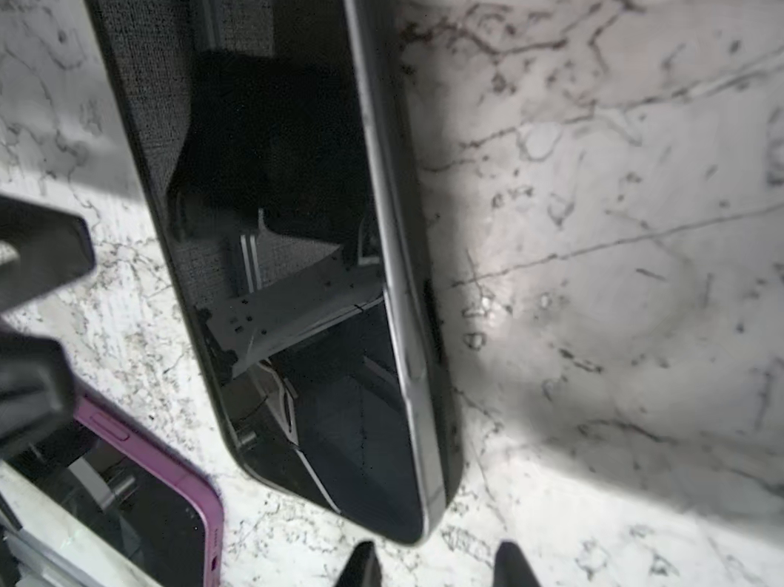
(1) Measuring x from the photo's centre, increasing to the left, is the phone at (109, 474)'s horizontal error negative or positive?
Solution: positive
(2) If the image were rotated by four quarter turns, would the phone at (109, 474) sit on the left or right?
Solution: left
